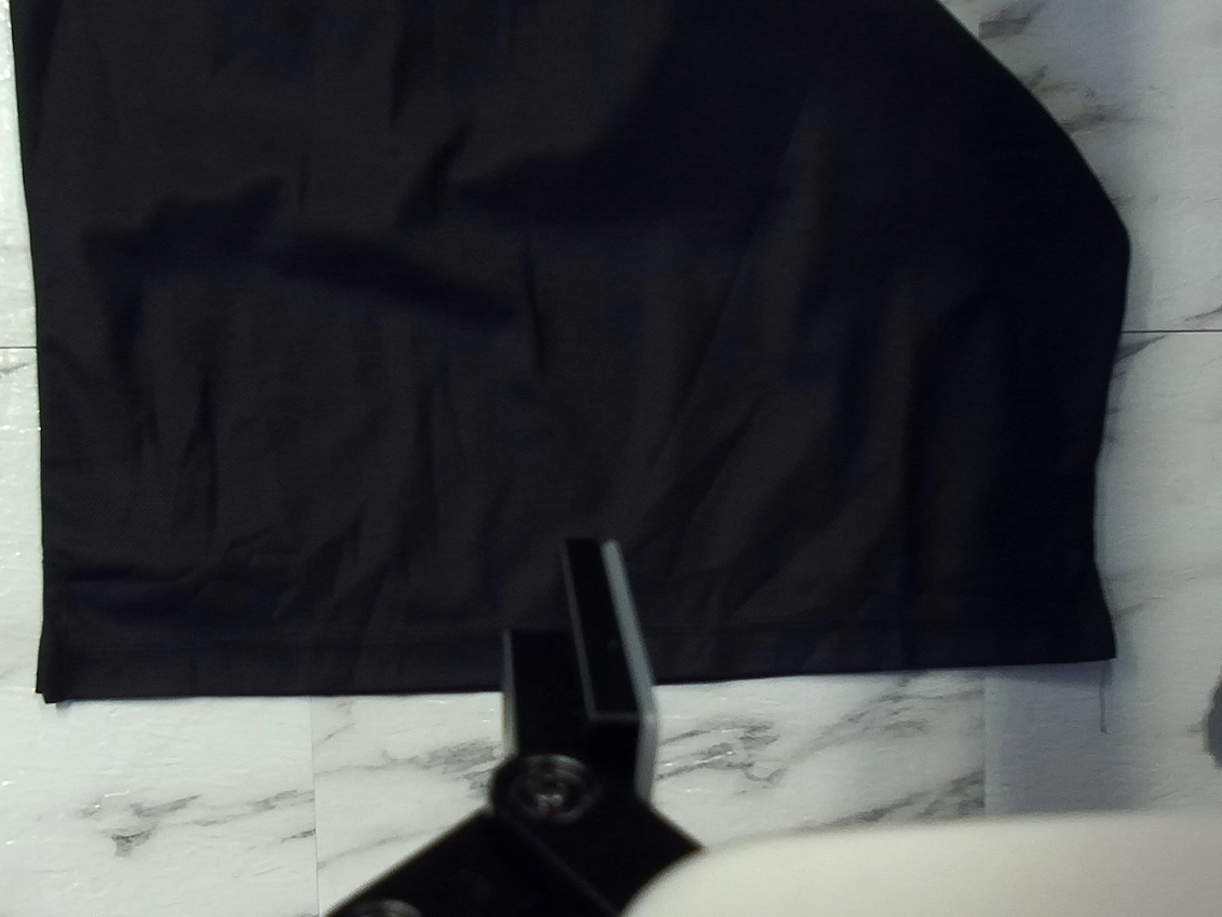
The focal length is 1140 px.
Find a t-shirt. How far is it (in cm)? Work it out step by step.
Position in the image: (543, 259)
Endpoints: (38, 337), (1120, 310)
Span in pixels = sqrt((1120 - 38)^2 + (337 - 310)^2) = 1082 px
Real span ≈ 47.6 cm
Distance from the camera = focal length * real span / span in pixels = 1140 * 47.6 / 1082 = 50.2 cm
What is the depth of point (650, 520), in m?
0.489
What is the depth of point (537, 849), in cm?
10.0
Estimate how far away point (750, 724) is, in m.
0.507
